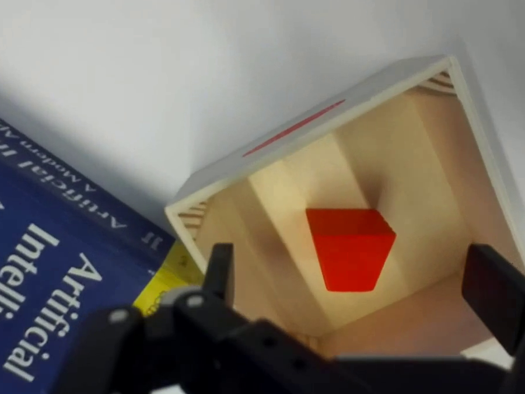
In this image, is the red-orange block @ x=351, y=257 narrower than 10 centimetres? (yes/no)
Yes.

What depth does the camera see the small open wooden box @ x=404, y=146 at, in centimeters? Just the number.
23.5

